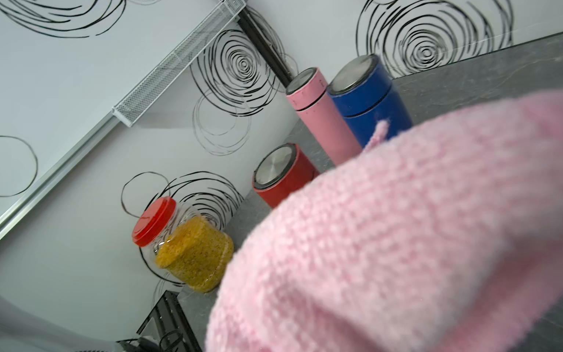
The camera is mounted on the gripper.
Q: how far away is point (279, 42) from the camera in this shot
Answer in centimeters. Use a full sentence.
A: The camera's distance to point (279, 42) comes out to 82.0 cm.
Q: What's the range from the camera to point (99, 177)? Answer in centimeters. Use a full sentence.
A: Along the camera's viewing axis, point (99, 177) is 59.5 cm out.
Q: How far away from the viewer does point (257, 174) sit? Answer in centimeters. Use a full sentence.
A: From where the picture was taken, point (257, 174) is about 26.6 cm away.
